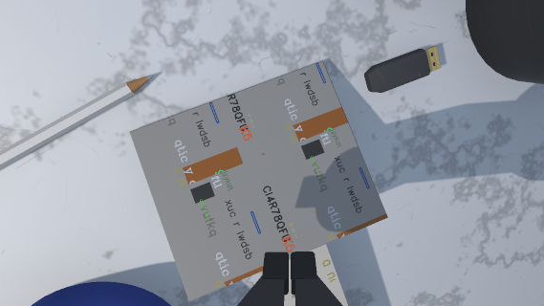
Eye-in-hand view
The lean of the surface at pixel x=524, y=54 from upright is 0 degrees.
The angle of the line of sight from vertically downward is 19 degrees.
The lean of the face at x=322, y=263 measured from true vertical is 90 degrees.
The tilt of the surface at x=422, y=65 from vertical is 90 degrees.
